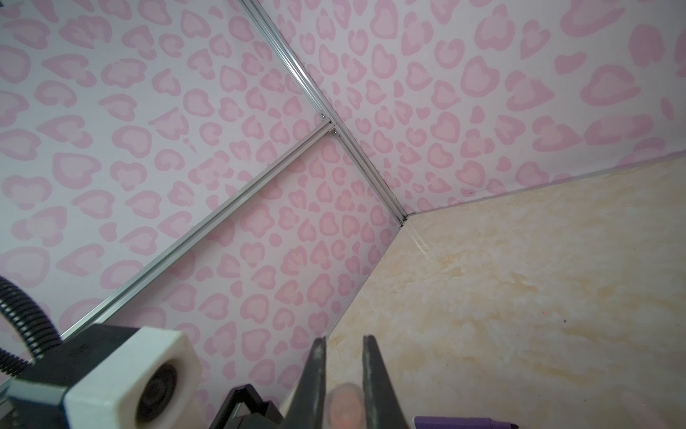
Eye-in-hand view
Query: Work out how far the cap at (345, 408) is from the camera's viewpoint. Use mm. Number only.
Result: 64
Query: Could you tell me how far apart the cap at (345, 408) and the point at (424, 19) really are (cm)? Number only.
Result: 61.0
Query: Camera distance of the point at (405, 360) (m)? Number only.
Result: 0.408
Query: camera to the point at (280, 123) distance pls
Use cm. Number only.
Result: 71.8
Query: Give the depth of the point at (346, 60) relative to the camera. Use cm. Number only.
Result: 64.6
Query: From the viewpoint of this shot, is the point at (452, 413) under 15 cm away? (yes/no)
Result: No.
